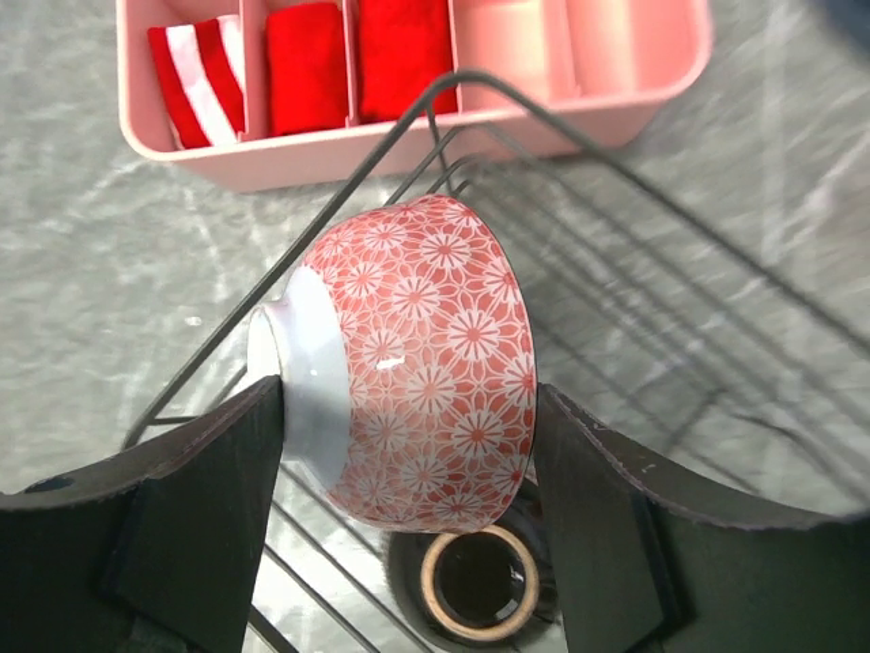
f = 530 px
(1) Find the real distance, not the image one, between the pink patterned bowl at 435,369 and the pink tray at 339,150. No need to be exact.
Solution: 20 cm
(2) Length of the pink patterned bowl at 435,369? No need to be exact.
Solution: 9 cm
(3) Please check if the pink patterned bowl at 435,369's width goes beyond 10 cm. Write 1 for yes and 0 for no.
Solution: 0
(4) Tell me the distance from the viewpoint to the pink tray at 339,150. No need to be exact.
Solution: 29 cm
